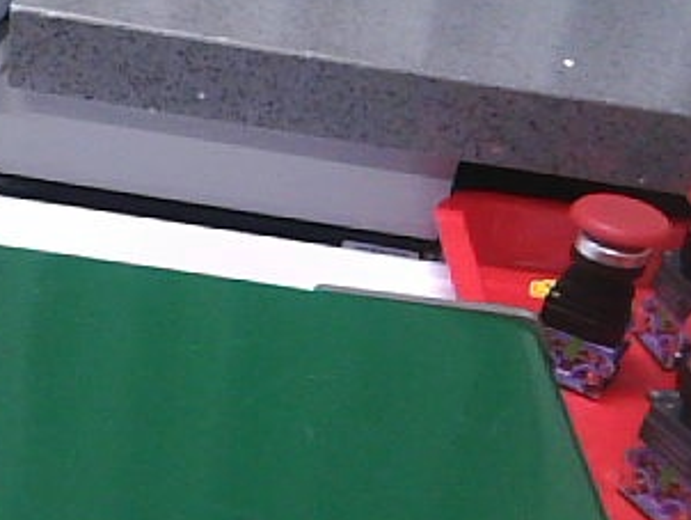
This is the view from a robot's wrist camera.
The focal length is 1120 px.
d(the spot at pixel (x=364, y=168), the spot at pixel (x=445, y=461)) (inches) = 10.4
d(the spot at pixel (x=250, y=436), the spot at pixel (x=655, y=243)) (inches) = 8.3
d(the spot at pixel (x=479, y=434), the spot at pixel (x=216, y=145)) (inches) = 10.5
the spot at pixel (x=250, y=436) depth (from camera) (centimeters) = 29.8
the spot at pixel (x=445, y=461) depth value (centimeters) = 30.6
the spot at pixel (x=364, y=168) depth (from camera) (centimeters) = 55.0
